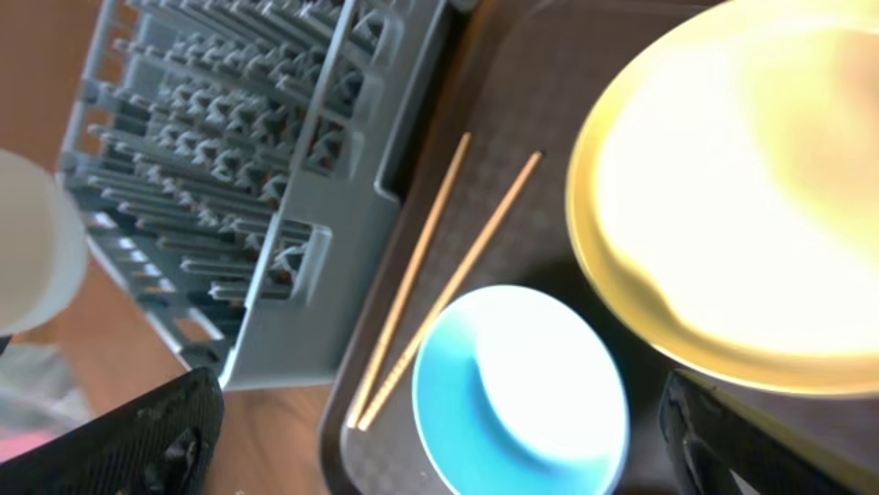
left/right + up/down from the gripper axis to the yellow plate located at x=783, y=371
right: 0.15m; down: 0.06m
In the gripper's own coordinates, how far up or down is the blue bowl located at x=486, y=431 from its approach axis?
down: 0.15m
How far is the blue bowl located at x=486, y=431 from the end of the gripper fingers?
0.20m
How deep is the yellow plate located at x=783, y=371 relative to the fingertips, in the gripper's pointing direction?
0.08m
